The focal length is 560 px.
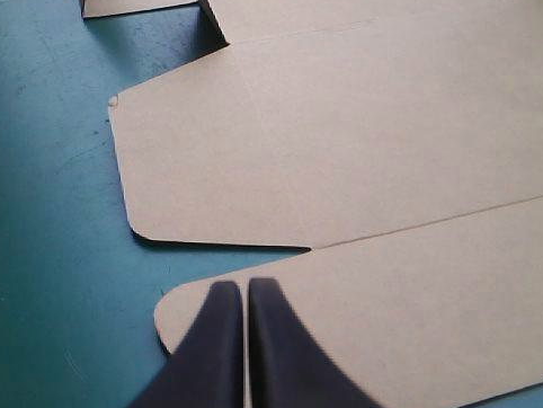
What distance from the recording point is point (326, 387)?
7.9 centimetres

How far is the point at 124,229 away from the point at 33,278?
0.186 ft

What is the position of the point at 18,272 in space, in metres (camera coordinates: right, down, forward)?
(-0.141, 0.038, 0.308)

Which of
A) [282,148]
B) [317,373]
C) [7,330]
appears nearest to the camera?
[317,373]

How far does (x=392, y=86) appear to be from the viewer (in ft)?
1.391

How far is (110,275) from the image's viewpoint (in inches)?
12.18

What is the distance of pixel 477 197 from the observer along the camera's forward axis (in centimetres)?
35.7

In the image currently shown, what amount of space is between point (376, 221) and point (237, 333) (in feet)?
0.839

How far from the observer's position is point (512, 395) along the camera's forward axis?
0.280m

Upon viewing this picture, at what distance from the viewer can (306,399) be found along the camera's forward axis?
0.075 meters

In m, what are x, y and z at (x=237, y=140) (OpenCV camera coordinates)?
(-0.024, -0.044, 0.381)

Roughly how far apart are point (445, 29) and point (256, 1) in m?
0.165

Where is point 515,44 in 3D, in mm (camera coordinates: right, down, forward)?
(198, -131, 464)

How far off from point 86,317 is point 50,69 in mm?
225

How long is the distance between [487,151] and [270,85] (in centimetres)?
15.9

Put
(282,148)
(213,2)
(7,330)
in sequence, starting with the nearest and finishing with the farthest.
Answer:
(7,330) → (282,148) → (213,2)

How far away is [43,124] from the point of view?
38.6 centimetres

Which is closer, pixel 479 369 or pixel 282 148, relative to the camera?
pixel 479 369

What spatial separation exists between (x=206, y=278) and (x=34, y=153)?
0.155 metres

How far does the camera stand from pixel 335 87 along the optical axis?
1.383 ft

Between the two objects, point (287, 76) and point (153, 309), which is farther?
point (287, 76)

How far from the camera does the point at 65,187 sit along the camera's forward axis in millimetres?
349

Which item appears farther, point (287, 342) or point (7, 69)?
point (7, 69)
